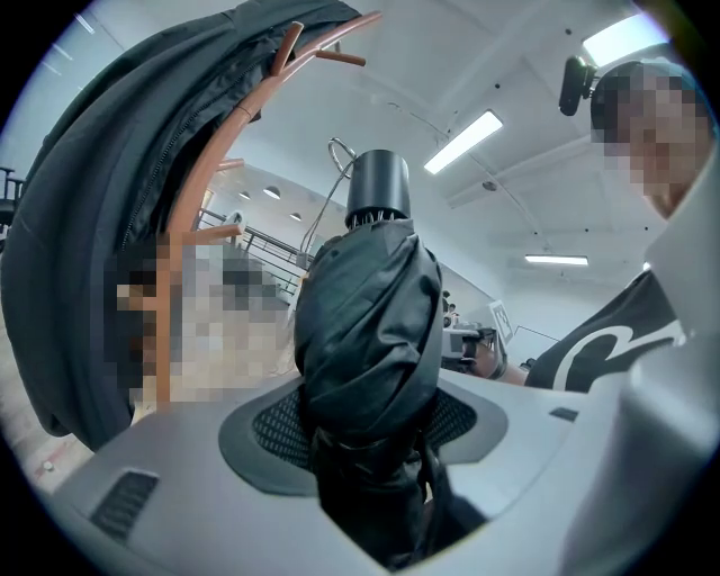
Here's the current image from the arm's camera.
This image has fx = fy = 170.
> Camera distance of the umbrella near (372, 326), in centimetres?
about 7.7 cm
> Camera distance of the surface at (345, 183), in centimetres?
about 299.0 cm
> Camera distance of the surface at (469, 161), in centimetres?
about 206.0 cm
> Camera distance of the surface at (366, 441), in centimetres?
about 7.0 cm
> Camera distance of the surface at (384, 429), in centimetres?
about 6.8 cm
